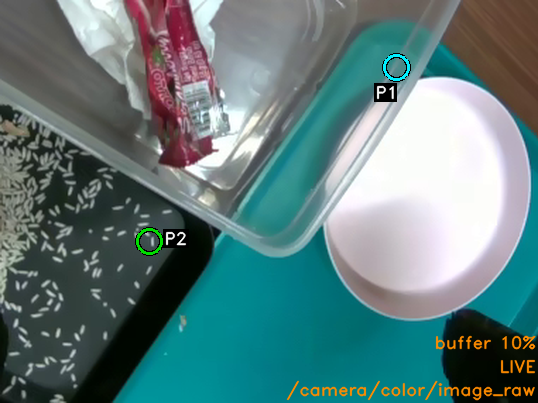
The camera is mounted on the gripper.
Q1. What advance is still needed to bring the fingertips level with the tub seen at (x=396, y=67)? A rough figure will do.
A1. roughly 17cm

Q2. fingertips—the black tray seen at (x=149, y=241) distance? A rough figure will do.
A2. roughly 22cm

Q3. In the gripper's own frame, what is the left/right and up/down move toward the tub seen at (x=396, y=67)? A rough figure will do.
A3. right: 9cm and up: 1cm

